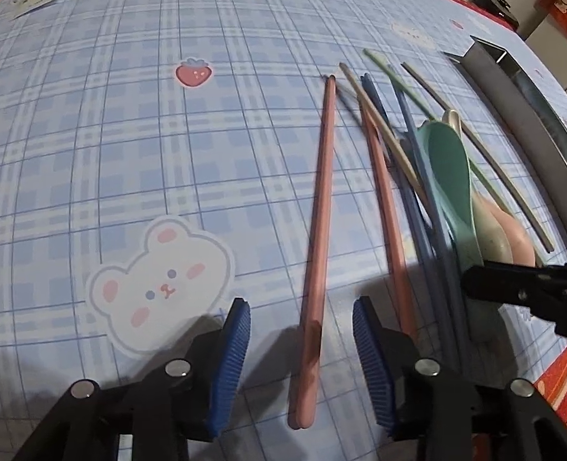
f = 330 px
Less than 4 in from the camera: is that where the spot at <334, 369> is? nope
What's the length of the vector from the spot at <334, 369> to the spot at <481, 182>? about 6.8 in
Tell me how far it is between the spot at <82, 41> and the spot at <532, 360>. about 16.2 in
